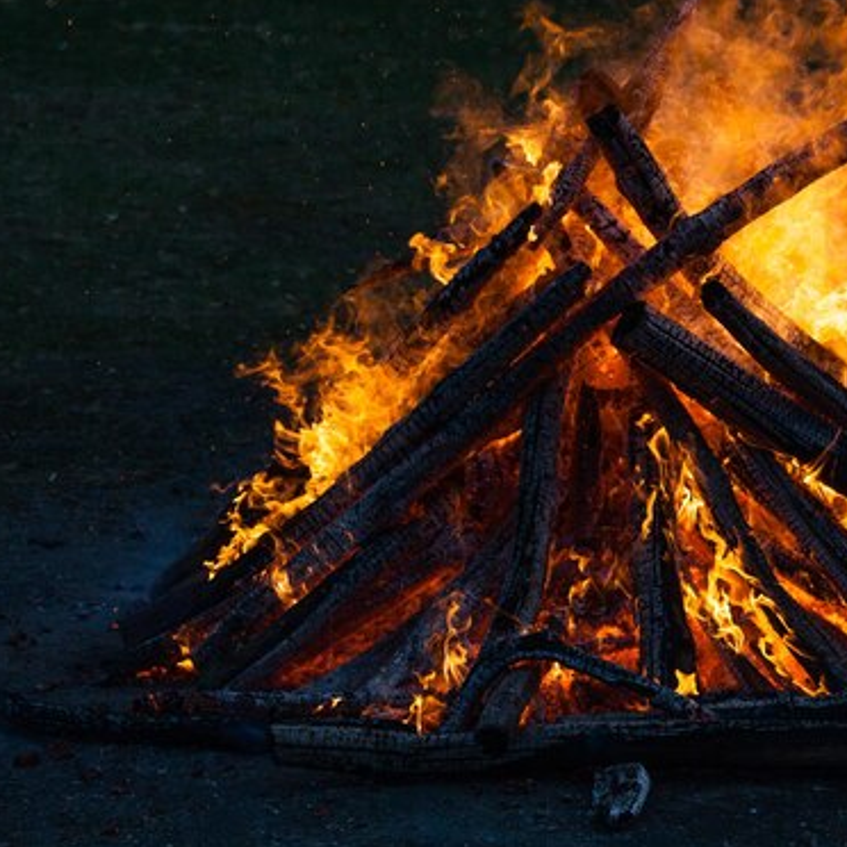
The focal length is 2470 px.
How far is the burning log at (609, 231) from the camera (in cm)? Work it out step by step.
Edge pixels: (578, 199), (636, 258)
Physical size: about 22.1 cm
Apparent size = sqrt((636 - 578)^2 + (258 - 199)^2) = 83 px
Distance = focal length * physical size / apparent size = 2470 * 22.1 / 83 = 657.7 cm
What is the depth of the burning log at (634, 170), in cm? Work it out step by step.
Edge pixels: (599, 110), (669, 231)
Physical size: about 37.0 cm
Apparent size = sqrt((669 - 599)^2 + (231 - 110)^2) = 140 px
Distance = focal length * physical size / apparent size = 2470 * 37.0 / 140 = 652.8 cm
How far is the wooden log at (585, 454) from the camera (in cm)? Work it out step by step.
Edge pixels: (591, 388), (576, 540)
Physical size: about 39.8 cm
Apparent size = sqrt((591 - 576)^2 + (540 - 388)^2) = 153 px
Distance = focal length * physical size / apparent size = 2470 * 39.8 / 153 = 642.5 cm
